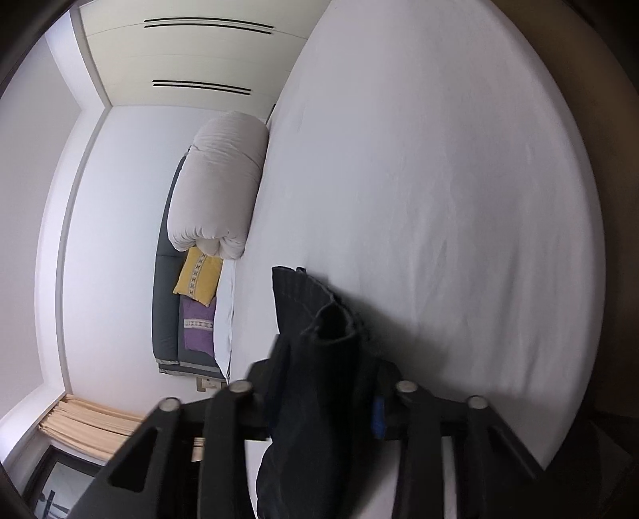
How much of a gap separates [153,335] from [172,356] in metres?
0.26

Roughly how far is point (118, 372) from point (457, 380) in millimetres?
2806

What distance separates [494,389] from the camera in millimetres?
85

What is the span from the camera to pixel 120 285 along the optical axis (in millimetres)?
1868

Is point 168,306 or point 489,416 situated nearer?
point 489,416

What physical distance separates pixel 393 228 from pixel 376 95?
16.2 cm

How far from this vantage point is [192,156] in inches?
39.19

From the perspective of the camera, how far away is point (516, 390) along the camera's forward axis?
7.4 centimetres

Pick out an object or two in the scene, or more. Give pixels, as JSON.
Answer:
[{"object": "black pant leg", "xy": [311, 319]}]

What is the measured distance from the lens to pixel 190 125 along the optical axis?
226.6 cm

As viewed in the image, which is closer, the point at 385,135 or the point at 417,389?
the point at 417,389

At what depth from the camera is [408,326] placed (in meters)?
0.15

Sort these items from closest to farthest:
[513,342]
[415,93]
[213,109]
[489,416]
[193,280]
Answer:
[489,416] → [513,342] → [415,93] → [193,280] → [213,109]

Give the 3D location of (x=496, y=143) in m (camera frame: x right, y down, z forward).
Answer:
(0.094, -0.072, 0.094)

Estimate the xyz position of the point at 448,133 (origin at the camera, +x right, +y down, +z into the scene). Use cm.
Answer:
(8.3, -9.4, 12.6)

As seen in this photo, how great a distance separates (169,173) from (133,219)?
634 mm

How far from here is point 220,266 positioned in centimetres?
189.7

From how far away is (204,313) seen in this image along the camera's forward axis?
1.78 meters
